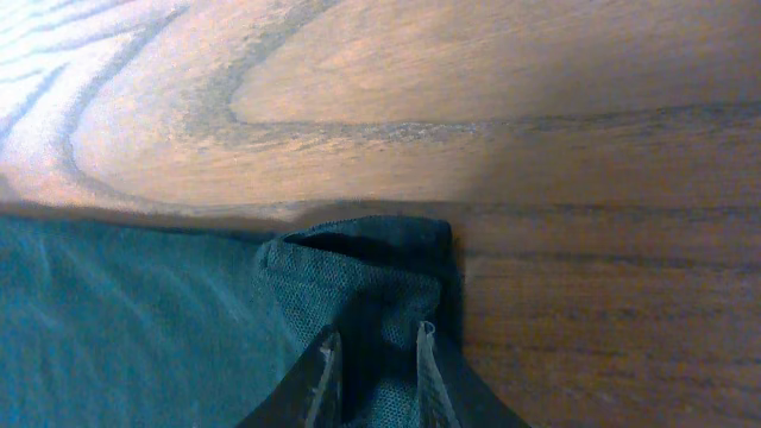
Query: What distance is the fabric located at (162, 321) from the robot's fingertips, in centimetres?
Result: 9.7
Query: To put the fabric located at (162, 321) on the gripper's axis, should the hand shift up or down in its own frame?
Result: down
